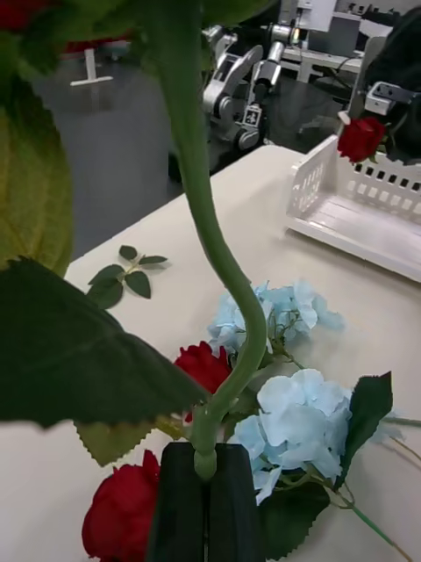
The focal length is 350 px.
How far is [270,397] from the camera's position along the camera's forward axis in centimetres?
30.8

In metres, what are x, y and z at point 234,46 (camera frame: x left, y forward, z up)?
(-0.151, 1.972, 1.358)

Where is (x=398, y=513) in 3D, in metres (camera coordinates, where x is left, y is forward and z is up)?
(-0.182, 0.326, -0.223)

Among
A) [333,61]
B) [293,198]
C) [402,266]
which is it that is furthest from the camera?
[333,61]

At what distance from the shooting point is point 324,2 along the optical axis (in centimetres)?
237.5

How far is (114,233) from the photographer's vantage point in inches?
75.29

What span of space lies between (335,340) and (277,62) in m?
1.876

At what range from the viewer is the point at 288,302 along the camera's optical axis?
0.432 metres

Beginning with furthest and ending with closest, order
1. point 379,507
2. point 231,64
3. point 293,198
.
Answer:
point 231,64
point 293,198
point 379,507

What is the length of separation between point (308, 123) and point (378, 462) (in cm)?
371.4

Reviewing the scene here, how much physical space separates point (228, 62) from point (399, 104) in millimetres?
1710

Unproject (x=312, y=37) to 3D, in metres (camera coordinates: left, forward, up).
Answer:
(-0.796, 2.600, 1.867)

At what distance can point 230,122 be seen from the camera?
2.095m

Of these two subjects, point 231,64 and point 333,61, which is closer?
point 231,64

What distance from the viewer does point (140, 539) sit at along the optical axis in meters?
0.235

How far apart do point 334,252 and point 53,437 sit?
533mm

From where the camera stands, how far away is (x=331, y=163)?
772 millimetres

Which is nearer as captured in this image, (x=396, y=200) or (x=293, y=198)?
(x=293, y=198)

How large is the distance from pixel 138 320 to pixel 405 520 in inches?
14.35

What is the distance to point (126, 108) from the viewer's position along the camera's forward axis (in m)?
3.491

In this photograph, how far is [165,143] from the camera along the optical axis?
2895 mm

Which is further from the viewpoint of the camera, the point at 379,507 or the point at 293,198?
the point at 293,198

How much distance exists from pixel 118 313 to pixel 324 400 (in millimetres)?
296
